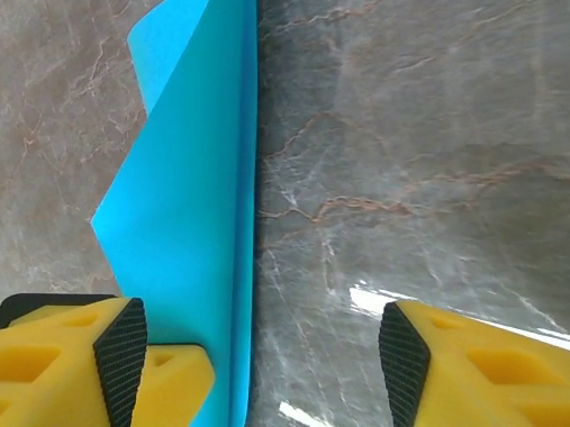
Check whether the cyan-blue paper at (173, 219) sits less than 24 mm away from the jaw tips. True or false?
False.
